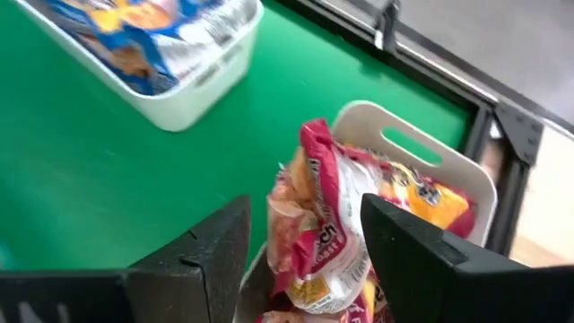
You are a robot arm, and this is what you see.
Question: What's the depth to the bin near [421, 135]? Reply in plain English.
Answer: Roughly 236 millimeters.

Question: What's the z-distance of pixel [341, 178] from the camera? Reply in plain English.
Answer: 173 millimeters.

Question: Need depth of pixel [258, 203] from the camera. Reply in plain English.
Answer: Somewhere near 279 millimeters.

